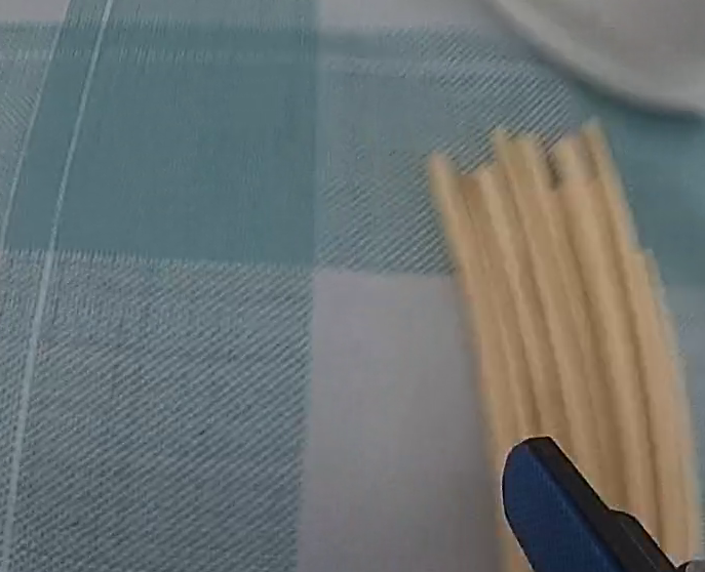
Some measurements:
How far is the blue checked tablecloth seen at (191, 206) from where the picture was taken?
144 mm
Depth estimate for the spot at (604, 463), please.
133 mm
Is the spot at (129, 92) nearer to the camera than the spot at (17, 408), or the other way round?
the spot at (17, 408)
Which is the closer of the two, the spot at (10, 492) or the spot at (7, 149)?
the spot at (10, 492)
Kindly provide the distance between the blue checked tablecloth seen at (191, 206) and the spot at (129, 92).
38 mm
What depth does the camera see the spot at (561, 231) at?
151 mm
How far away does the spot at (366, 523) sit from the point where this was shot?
125 mm
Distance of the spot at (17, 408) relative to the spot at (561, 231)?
134 mm
